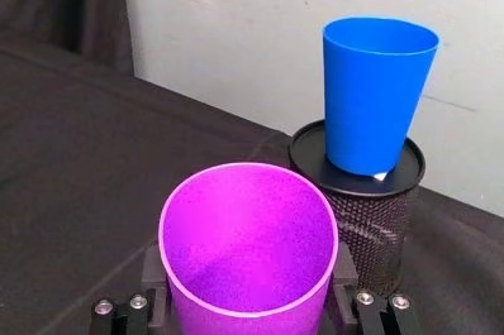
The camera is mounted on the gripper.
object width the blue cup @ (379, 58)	2 in
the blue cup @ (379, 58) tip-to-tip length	4 in
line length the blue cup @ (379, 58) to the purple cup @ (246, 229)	5 in
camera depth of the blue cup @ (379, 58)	10 in
